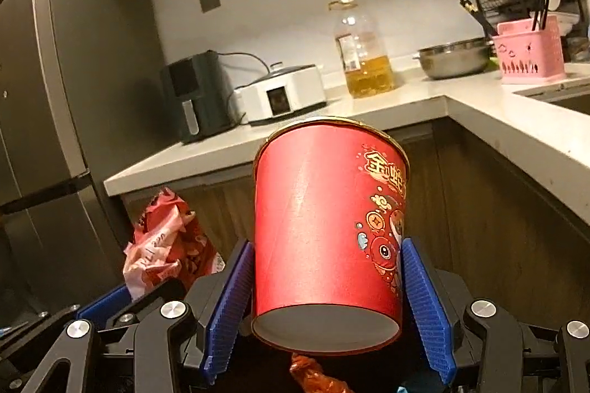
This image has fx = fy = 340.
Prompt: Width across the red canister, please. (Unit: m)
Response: 0.053 m

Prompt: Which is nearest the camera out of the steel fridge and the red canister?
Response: the red canister

